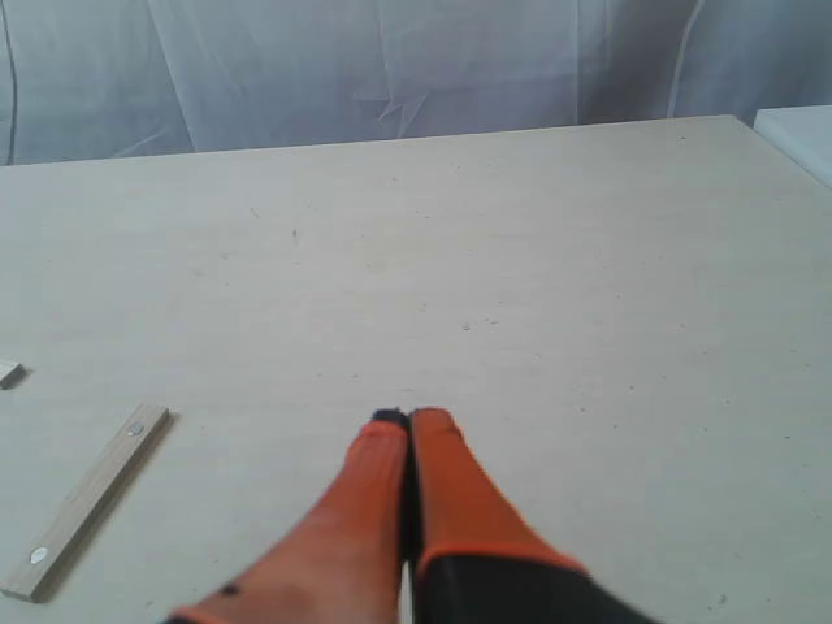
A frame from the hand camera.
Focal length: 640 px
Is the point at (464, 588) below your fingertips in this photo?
Yes.
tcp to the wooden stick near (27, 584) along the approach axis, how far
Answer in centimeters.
12.4 cm more.
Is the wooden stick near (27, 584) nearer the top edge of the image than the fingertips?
No.
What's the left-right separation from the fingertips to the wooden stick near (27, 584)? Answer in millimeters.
Close to 171 mm to the left.
